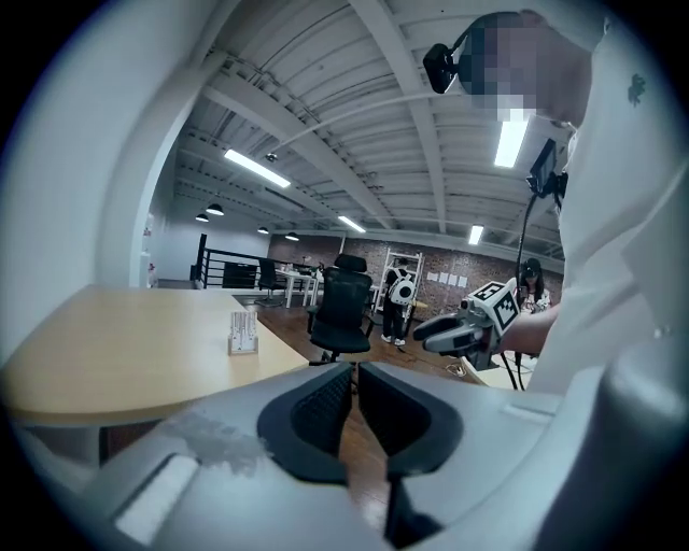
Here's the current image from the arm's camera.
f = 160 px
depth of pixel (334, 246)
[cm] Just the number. 483.7
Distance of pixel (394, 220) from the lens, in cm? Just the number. 462.9
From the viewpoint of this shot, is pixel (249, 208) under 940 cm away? Yes
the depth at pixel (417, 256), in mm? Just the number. 4471
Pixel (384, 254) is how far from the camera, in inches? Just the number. 188.8
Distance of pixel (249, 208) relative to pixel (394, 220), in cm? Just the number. 436.4
